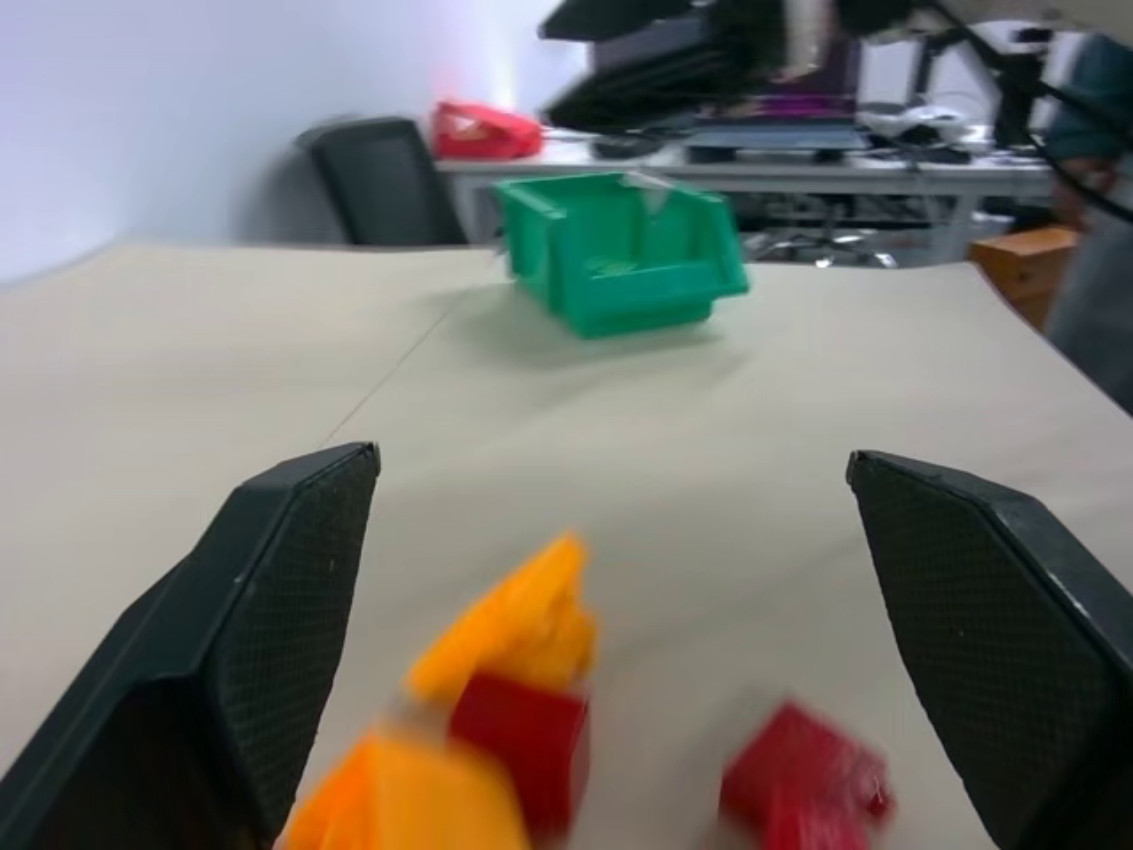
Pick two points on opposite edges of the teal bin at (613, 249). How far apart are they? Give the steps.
Physical size ~ 19.8 cm
Edges: (511, 265), (735, 231)
Size in pixels = sqrt((735 - 511)**2 + (265 - 231)**2) = 227 px
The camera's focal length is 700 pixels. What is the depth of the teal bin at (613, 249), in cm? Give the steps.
Distance from the camera = focal length * physical size / size in pixels = 700 * 19.8 / 227 = 61.1 cm
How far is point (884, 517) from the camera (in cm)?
9.1
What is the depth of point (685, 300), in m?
0.53
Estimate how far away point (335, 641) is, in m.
0.08
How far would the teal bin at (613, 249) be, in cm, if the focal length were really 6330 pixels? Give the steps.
Distance from the camera = focal length * physical size / size in pixels = 6330 * 19.8 / 227 = 552.1 cm
